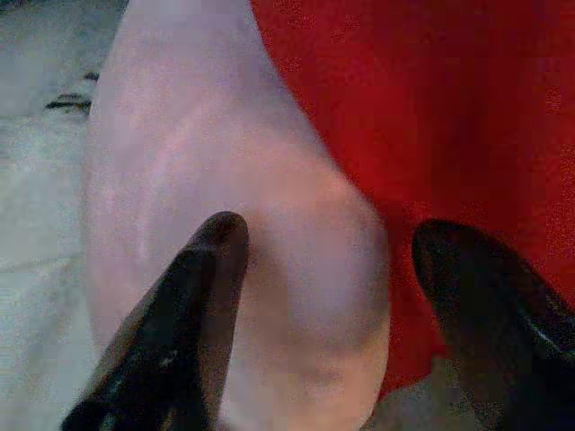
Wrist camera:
Check which of the point at [338, 146] and the pink pillow @ [207, 136] is farther from the camera. The more distant is the pink pillow @ [207, 136].
Is the point at [236, 119] or is the point at [332, 343] the farther one from the camera? Looks like the point at [236, 119].
Which is farther from the spot the photo was taken from, the point at [360, 237] or the point at [480, 296]? That's the point at [360, 237].
What is the depth value of the point at [305, 403] (cm)? 11.6 centimeters.
What's the depth to the point at [351, 122] (cm)? About 10.1 centimeters from the camera.
What's the length of the vector from the point at [351, 122] to the point at [236, 119] (cm)? Around 4.8 centimeters, point to point.
